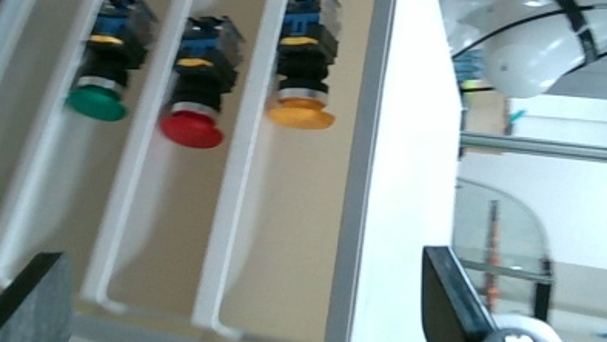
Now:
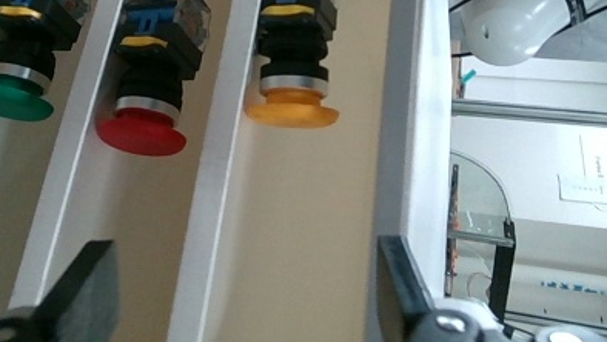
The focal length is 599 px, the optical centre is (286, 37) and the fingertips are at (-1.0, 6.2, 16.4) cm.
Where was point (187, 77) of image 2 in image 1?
[225, 90]
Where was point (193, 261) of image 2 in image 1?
[220, 225]
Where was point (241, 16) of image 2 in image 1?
[264, 44]
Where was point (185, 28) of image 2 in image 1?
[225, 53]
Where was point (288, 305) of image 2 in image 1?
[290, 254]
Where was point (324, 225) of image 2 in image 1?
[319, 198]
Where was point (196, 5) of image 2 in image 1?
[234, 37]
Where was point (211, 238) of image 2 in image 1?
[234, 208]
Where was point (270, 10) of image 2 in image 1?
[285, 40]
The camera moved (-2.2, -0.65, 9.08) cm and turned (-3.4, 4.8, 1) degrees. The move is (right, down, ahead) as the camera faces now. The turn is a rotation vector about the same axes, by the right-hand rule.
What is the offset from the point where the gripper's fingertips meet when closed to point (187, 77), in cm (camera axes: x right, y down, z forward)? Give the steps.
Match in image 1: (225, 90)
Lens distortion: small
With the camera's turn undone = (225, 90) rotated by (3.4, -4.8, -1) degrees = (175, 56)
Parallax in y = 56 - 77 = -21 px
Pixels from centre = 56 - 37 = 19 px
Depth = (focal length · move down - pixels from centre · move ahead) / parallax = (599 · (-0.65) - 19 · 9.08) / (-21) = (-389.35 - 172.52) / (-21) = -561.87 / (-21) = 26.8 cm
Right of the camera = (x - centre x) · depth / focal length = (187 - 286) · 26.8 / 599 = -4.4 cm
Down from the camera = (y - centre y) · depth / focal length = (77 - 37) · 26.8 / 599 = 1.8 cm
From the fingertips = (right, down, depth) - fingertips = (-4.4, 1.8, 26.8) - (-1.0, 6.2, 16.4) = (-3.4, -4.4, 10.4) cm
Is that point where the fingertips would close? no
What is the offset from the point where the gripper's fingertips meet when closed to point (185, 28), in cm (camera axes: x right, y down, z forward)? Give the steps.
Match in image 1: (225, 53)
Lens distortion: small
With the camera's turn undone = (225, 53) rotated by (3.4, -4.8, -1) degrees = (174, 19)
Parallax in x = 174 - 185 = -11 px
Pixels from centre = 174 - 286 = -112 px
Depth = (focal length · move right - pixels from centre · move ahead) / parallax = (599 · (-2.2) - (-112) · 9.08) / (-11) = (-1317.8 - (-1016.96)) / (-11) = -300.84 / (-11) = 27.3 cm
Right of the camera = (x - centre x) · depth / focal length = (185 - 286) · 27.3 / 599 = -4.6 cm
Down from the camera = (y - centre y) · depth / focal length = (28 - 37) · 27.3 / 599 = -0.4 cm
From the fingertips = (right, down, depth) - fingertips = (-4.6, -0.4, 27.3) - (-1.0, 6.2, 16.4) = (-3.6, -6.6, 10.9) cm
Is that point where the fingertips would close? no
